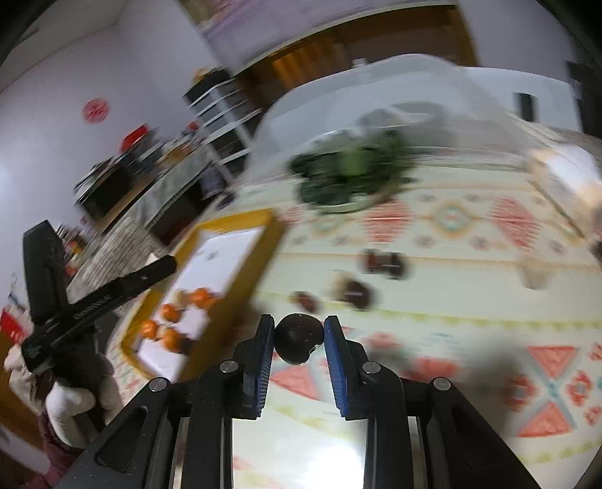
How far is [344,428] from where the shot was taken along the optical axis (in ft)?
0.49

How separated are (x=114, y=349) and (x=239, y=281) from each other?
16.33 inches

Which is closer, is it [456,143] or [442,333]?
[442,333]

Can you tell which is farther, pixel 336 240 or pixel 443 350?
pixel 336 240

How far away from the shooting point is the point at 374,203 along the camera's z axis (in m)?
0.35

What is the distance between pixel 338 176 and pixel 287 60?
149.6 centimetres

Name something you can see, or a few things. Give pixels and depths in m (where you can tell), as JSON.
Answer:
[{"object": "beige chunk", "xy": [535, 273]}, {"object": "small dark round fruit", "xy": [299, 339], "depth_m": 0.107}, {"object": "tray", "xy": [261, 264], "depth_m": 0.343}]

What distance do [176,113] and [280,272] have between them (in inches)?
88.05

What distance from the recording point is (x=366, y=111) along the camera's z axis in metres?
0.48

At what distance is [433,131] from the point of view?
0.33 meters

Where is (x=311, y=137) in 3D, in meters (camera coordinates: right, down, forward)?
(0.029, -0.280, 0.575)

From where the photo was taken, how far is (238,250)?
0.41m

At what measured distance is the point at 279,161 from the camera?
57.9cm

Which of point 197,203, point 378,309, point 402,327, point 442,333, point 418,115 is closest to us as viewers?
point 442,333

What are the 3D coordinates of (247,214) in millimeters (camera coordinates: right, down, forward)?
(-96, -55, 420)

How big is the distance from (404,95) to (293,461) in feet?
1.99

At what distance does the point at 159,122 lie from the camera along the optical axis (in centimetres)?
167.6

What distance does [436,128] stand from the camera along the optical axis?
1.089 feet
